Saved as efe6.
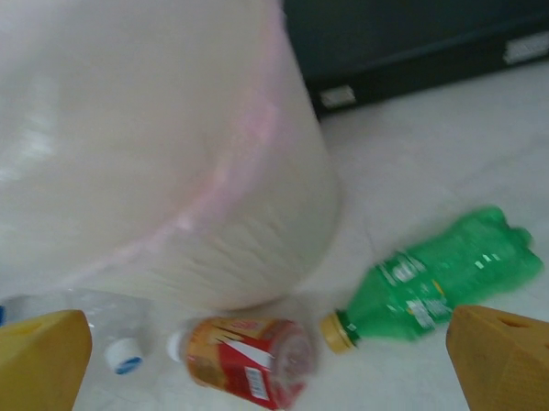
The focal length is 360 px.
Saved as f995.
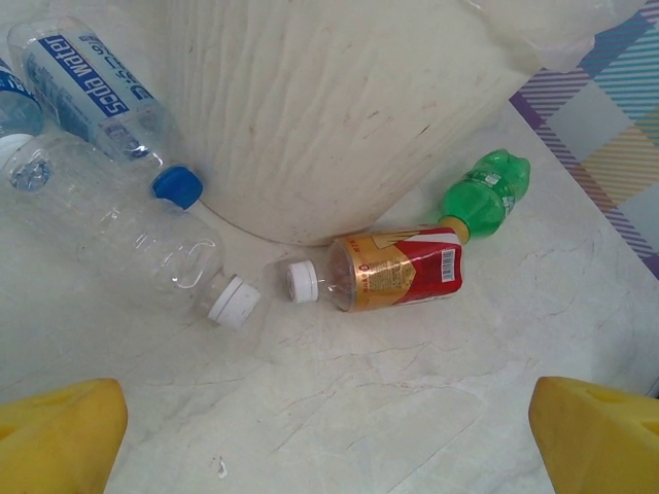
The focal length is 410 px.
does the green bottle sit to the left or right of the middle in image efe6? Right.
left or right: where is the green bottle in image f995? Right.
